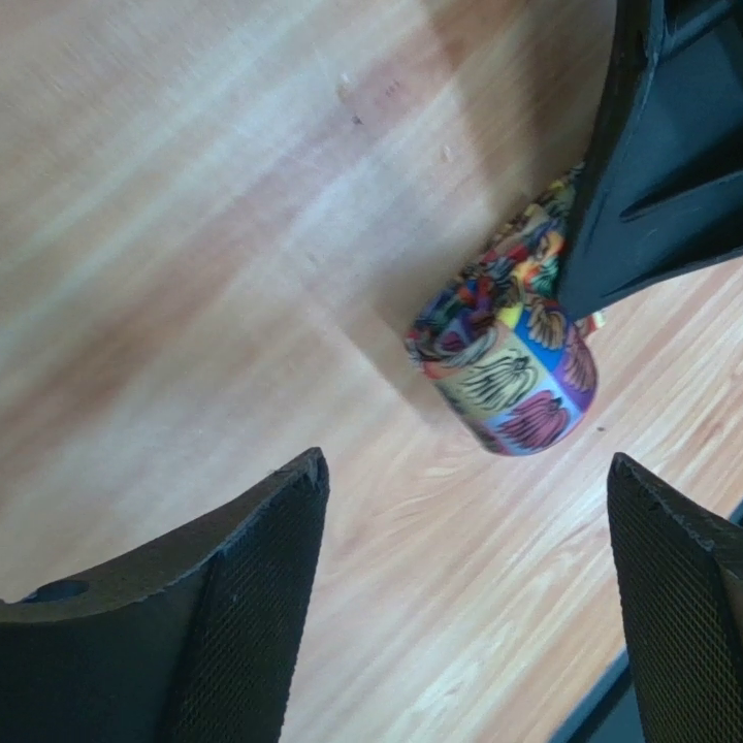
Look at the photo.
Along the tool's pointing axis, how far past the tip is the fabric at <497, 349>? Approx. 0.038 metres
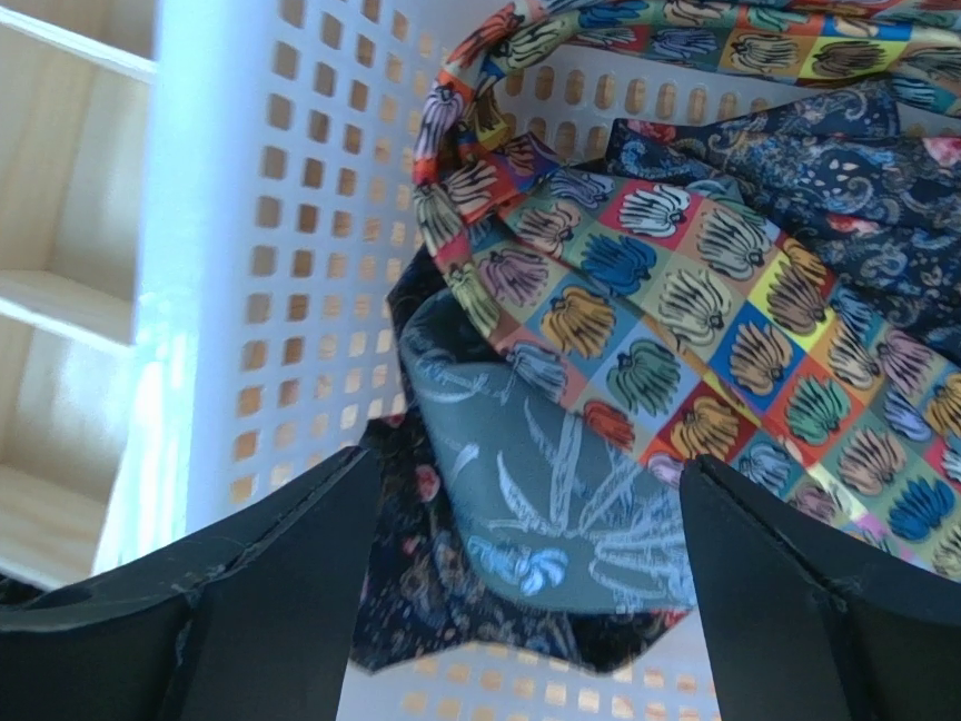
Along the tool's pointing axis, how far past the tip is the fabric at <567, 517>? Approx. 0.012 metres
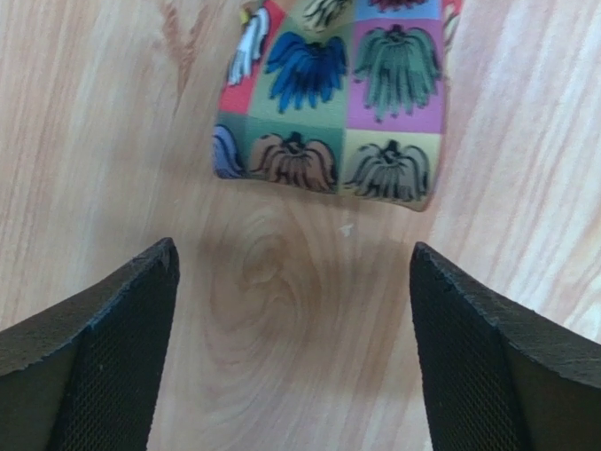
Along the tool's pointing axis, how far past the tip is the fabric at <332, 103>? Approx. 0.014 metres
